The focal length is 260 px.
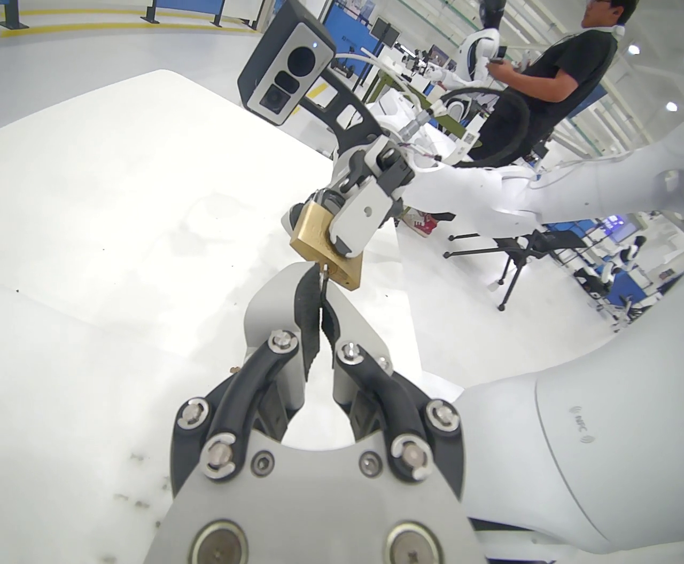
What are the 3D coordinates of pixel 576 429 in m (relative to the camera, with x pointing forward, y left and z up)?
(0.248, -0.268, -0.153)

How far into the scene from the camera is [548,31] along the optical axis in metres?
3.538

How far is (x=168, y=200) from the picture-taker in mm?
309

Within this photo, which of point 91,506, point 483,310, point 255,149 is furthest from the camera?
point 483,310

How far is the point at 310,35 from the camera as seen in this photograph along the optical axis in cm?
14.3

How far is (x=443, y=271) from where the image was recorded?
214.8 cm

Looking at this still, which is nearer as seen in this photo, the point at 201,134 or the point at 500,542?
the point at 500,542

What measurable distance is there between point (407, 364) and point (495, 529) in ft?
0.722

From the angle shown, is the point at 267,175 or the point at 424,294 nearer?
the point at 267,175

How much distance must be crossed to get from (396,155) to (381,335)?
0.837ft

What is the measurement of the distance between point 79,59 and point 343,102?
7.795 ft

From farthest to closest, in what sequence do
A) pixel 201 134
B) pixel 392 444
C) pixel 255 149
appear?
pixel 255 149 > pixel 201 134 > pixel 392 444

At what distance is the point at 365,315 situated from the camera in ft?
1.198

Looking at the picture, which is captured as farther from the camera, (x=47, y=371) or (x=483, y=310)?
(x=483, y=310)

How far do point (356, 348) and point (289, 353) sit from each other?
2.2 cm

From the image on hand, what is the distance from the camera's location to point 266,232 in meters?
0.364

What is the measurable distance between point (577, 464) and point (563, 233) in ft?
8.457

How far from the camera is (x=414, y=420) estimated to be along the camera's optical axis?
0.220 feet

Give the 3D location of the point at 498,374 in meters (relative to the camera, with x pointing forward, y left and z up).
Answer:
(1.675, -1.182, -0.604)

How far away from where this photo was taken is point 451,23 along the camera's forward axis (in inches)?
154.74

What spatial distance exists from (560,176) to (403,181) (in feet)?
1.321

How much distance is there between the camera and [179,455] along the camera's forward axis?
63 millimetres

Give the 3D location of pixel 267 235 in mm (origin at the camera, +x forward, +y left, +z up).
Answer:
(361, 79, 70)
